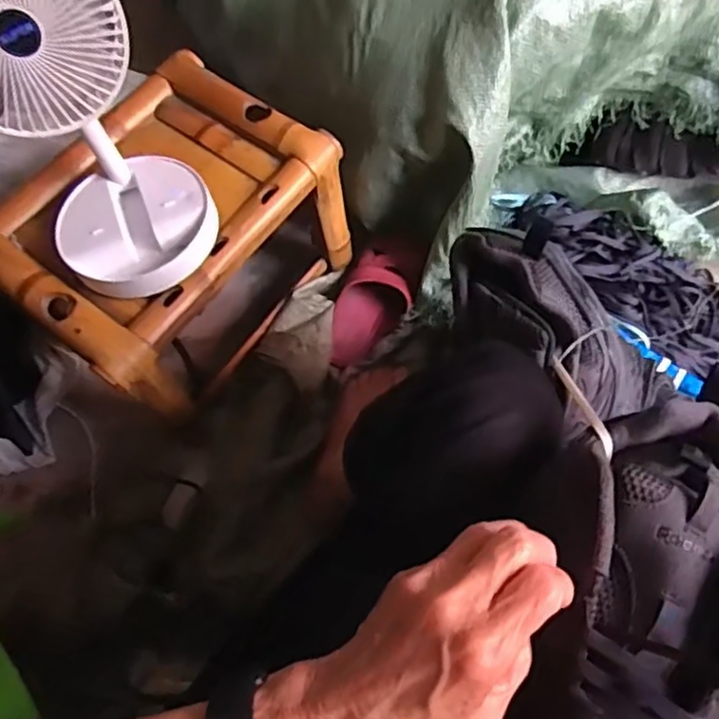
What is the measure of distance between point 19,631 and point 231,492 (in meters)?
0.279

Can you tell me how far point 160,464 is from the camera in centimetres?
83.8

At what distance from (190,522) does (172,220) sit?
0.353 m

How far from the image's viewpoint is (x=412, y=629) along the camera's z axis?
28.3cm

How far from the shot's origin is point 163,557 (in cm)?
78.7

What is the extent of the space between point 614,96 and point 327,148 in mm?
400

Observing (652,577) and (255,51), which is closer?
(652,577)

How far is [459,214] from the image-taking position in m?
0.779

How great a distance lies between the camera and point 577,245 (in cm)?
80.1

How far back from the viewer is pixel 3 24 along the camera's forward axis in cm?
52.9

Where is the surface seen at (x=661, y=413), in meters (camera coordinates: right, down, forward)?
(0.167, 0.030, 0.359)

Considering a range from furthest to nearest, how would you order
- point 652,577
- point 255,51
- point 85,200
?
point 255,51, point 85,200, point 652,577

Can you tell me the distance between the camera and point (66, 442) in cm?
88.6

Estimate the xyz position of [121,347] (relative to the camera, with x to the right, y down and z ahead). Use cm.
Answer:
(-23.6, -1.2, 66.0)

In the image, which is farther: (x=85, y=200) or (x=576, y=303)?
(x=85, y=200)

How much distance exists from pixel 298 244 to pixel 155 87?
29.0 centimetres

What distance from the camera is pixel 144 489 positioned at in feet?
2.708

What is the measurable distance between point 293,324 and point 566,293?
1.544 feet

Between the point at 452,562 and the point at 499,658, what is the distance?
0.046 meters

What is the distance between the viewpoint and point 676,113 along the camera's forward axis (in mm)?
831

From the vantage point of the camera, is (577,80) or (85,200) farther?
(577,80)

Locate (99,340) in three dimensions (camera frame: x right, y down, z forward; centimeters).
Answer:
(-25.9, -1.9, 66.3)

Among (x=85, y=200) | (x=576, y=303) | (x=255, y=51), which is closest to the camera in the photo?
(x=576, y=303)
